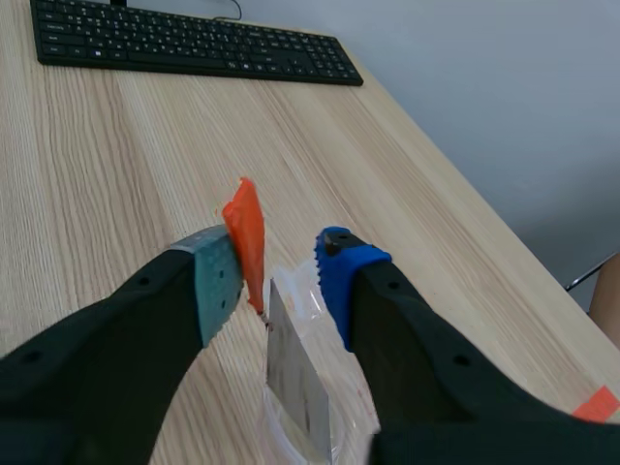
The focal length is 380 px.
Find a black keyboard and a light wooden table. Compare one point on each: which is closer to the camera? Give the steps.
Black keyboard: pixel (194, 44), depth ~ 46.9 cm
Light wooden table: pixel (116, 165), depth ~ 33.1 cm
Comparison: 33.1 < 46.9
Answer: light wooden table
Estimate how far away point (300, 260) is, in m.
0.33
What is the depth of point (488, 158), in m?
0.75
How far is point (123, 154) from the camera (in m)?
0.34
